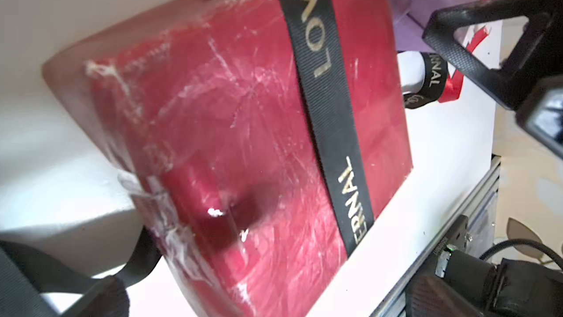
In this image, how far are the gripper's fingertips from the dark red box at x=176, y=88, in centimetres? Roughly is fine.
About 7 centimetres

